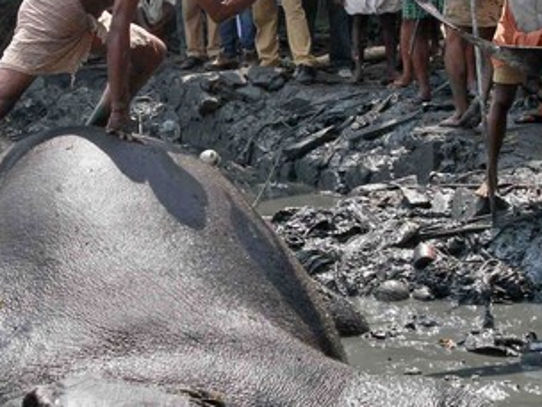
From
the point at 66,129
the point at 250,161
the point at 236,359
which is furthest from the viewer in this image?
the point at 250,161

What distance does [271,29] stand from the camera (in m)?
13.7

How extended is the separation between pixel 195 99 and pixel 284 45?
1.47m

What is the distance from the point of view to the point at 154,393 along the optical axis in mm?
5217

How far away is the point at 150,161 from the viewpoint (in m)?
6.64

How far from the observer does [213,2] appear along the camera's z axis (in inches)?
294

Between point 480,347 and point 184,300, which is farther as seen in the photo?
point 480,347

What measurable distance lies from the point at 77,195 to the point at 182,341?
953 millimetres

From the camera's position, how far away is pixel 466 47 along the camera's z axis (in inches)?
426

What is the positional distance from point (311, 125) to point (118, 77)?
5554 millimetres

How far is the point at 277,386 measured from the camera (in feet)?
18.1

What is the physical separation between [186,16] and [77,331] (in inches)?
354

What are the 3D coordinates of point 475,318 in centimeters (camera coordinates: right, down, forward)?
(100, 56, 812)

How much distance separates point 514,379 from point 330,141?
17.4 ft

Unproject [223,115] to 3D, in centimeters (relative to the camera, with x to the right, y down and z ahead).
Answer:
(-38, -72, 1340)

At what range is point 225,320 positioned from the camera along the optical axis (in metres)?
5.84

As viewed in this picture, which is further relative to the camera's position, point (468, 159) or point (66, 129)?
point (468, 159)

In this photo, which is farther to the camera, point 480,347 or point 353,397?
point 480,347

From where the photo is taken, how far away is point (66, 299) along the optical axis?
5.85m

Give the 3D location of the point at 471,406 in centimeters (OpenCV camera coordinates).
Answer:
(73, 73, 600)

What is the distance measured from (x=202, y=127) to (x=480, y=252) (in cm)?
505

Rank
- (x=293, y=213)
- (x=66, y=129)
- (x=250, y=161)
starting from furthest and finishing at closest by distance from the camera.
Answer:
(x=250, y=161)
(x=293, y=213)
(x=66, y=129)

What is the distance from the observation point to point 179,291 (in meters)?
5.91
